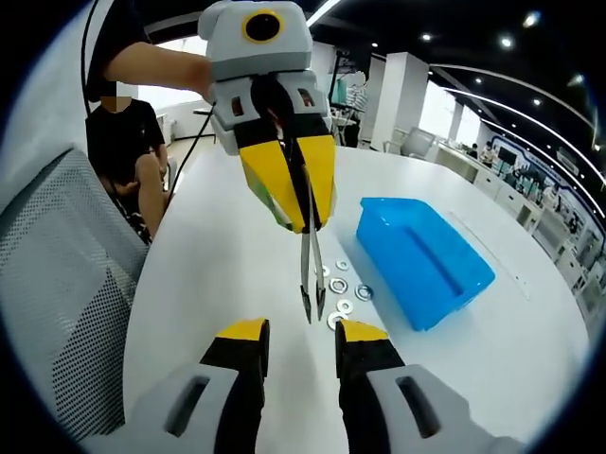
pixel [357, 106] vs the washers at pixel [340, 285] nearer camera: washers at pixel [340, 285]
pixel [469, 232] depth value (centimetres): 32.3
depth difference (pixel [283, 318] farther than pixel [232, 384]) (centimetres): 10.9
pixel [184, 219] depth estimate (centimetres): 24.2
more distant: pixel [359, 251] or pixel [441, 129]: pixel [441, 129]
3D dist pixel [357, 106] to the washers at pixel [340, 285] (centimetres): 261.1
